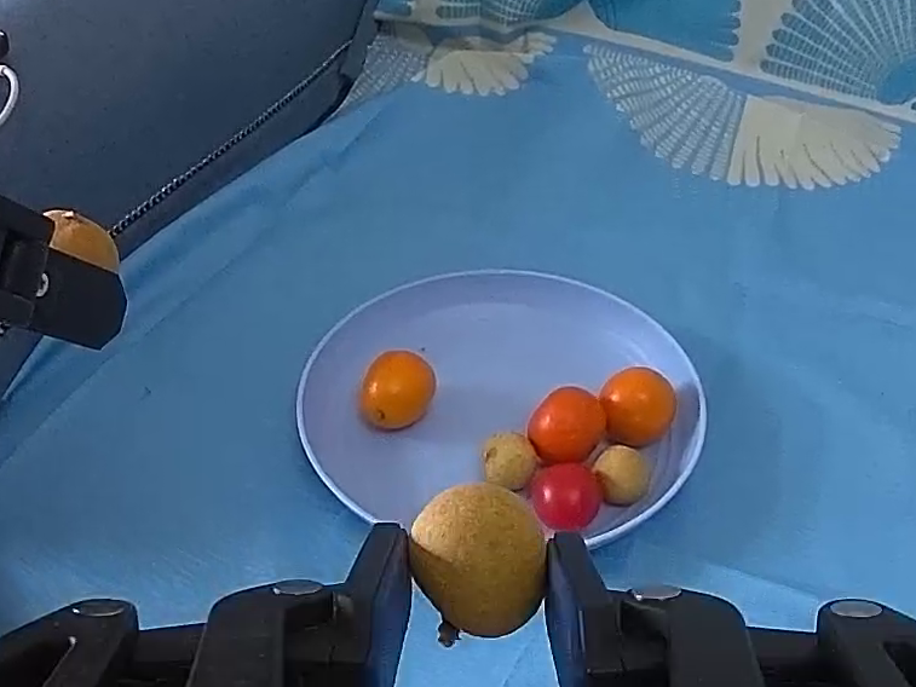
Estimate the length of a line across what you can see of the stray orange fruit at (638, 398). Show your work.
Physical span ≈ 3.9 cm
Edge pixels: (638, 367), (638, 448)
Span in pixels = 448 − 367 = 81 px
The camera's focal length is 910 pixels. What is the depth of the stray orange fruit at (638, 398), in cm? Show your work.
Depth = focal length × physical span ÷ span in pixels = 910 × 3.9 ÷ 81 = 43.8 cm
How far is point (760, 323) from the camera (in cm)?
51.2
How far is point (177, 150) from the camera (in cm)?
56.8
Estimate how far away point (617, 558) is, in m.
0.386
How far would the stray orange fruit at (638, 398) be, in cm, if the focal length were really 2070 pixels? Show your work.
Depth = focal length × physical span ÷ span in pixels = 2070 × 3.9 ÷ 81 = 99.7 cm
